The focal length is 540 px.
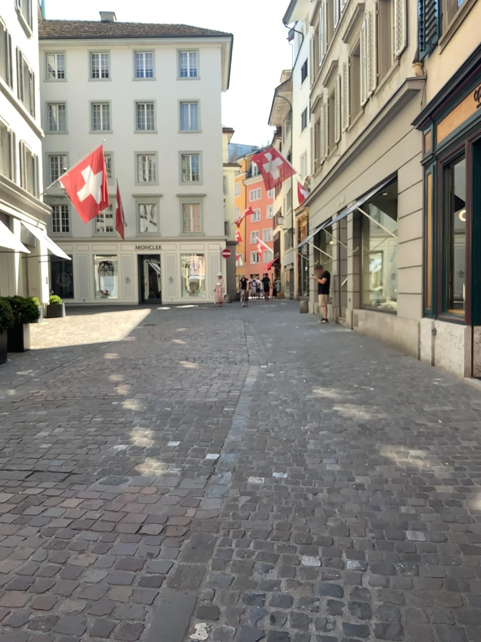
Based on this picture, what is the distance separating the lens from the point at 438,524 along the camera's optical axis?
2.72 m

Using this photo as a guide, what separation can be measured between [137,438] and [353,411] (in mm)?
1968

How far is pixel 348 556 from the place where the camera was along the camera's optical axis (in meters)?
2.42

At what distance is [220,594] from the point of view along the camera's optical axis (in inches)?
84.7

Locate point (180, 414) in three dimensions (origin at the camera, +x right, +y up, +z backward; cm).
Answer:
(-55, -86, -487)

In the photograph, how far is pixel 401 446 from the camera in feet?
12.9

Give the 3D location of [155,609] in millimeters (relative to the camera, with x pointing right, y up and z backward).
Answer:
(-329, -1108, -2057)

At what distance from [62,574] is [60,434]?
6.99 ft

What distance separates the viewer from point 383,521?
2.75 meters

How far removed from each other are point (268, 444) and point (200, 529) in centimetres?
142

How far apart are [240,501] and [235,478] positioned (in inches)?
13.3

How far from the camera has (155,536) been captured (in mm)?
2604

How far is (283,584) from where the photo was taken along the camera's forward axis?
2.22 metres

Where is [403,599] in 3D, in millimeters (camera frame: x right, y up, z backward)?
(635, -1098, -2113)

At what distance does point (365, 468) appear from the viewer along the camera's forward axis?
3498 mm

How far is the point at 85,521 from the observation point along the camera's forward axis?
278 cm
